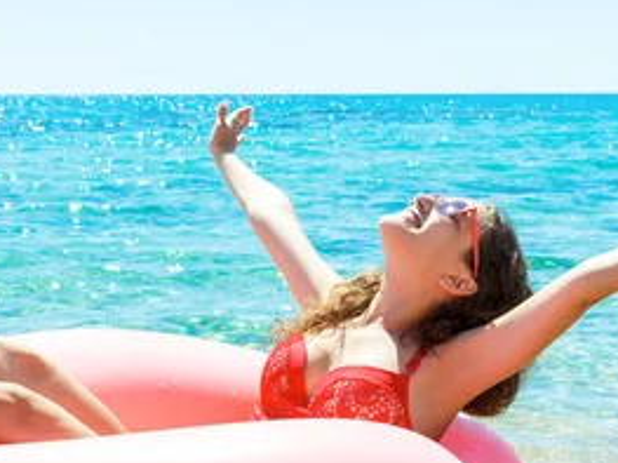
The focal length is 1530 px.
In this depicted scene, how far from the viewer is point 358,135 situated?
3841 centimetres

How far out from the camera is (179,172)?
886 inches

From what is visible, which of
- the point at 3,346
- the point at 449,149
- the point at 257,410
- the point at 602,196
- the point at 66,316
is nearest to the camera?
the point at 3,346

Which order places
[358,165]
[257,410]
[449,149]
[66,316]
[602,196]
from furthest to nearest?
[449,149]
[358,165]
[602,196]
[66,316]
[257,410]

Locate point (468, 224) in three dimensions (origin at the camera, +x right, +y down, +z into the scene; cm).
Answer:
(41, -2, 399)

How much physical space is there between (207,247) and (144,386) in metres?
7.45

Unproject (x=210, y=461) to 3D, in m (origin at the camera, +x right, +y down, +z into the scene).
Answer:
(-0.22, 0.51, 3.34)

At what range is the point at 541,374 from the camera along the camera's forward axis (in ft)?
23.1

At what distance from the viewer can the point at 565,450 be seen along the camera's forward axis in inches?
221

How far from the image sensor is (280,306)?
29.5 ft

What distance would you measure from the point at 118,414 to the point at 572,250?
339 inches

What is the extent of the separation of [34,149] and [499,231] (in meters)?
28.1

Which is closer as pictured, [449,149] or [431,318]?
[431,318]

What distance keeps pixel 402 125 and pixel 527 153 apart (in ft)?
57.7

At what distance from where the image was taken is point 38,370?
3.73 metres

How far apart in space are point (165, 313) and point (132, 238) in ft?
13.6

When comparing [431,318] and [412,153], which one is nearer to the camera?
[431,318]

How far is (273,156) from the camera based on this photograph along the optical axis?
91.6 feet

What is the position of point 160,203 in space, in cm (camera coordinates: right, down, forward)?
(-160, -31, 1648)

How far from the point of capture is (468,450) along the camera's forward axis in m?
4.20

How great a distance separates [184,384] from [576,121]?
154 feet

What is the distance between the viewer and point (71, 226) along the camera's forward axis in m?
13.9

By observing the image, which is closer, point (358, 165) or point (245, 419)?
point (245, 419)
